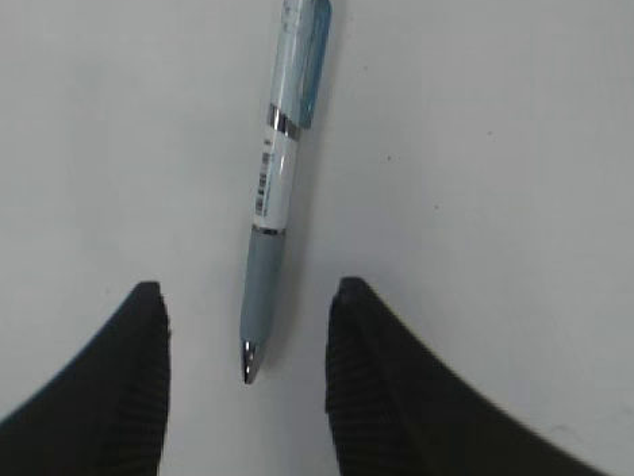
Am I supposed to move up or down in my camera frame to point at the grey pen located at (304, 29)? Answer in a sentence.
In the wrist camera frame, the gripper points at the grey pen by going up.
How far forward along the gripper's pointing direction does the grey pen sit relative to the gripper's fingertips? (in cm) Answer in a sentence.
Ignoring sideways offset, the grey pen is ahead of the fingertips along the approach axis by 11.1 cm.
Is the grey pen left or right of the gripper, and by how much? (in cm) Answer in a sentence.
The lateral offset of the grey pen from the gripper fingertips is 2.1 cm right.
